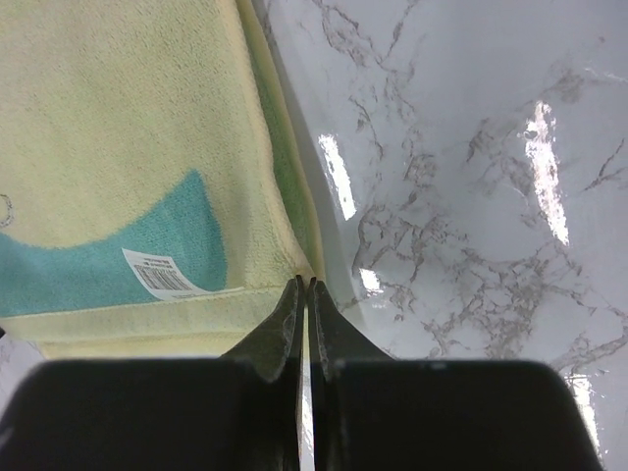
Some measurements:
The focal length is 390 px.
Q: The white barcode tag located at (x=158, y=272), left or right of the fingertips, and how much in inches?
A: Left: 2.9 inches.
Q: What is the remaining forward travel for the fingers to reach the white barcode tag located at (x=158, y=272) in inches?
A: ~1.2 inches.
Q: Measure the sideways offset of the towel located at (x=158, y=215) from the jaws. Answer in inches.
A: Left: 2.8 inches.
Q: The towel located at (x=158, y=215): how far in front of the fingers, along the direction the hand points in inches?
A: ~1.7 inches.
